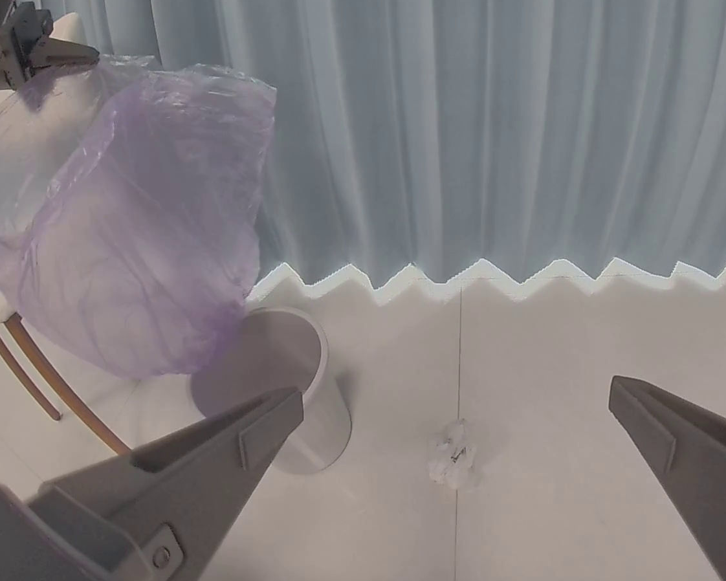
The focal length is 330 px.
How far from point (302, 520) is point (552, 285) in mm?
754

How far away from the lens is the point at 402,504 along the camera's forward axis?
1.763 feet

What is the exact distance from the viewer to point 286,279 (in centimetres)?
103.8

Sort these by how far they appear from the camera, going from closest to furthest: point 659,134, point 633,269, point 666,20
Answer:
1. point 666,20
2. point 659,134
3. point 633,269

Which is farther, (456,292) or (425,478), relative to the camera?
(456,292)

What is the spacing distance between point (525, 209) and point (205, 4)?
2.822ft

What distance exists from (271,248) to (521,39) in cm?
84.6

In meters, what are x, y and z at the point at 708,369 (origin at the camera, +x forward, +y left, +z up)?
(0.471, -0.706, -0.213)

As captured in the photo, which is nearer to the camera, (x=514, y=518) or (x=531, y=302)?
(x=514, y=518)

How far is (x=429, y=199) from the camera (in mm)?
688

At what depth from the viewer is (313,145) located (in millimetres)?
755

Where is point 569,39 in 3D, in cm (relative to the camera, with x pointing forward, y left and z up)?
(39.6, -33.7, 43.2)

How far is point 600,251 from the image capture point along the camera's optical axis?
66.3cm

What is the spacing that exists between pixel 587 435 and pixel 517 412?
0.140m

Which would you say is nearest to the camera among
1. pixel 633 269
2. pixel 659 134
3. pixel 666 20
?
pixel 666 20

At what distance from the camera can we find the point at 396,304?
86.5 centimetres

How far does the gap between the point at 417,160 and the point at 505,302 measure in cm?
40.7

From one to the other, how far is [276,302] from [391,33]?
73.8 cm

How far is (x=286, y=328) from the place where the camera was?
61.1 cm

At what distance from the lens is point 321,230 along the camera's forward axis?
89.1 cm

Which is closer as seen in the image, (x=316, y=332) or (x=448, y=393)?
(x=316, y=332)

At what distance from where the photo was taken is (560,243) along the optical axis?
720mm

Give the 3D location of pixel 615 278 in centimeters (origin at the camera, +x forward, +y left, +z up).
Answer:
(72.0, -65.3, 0.8)
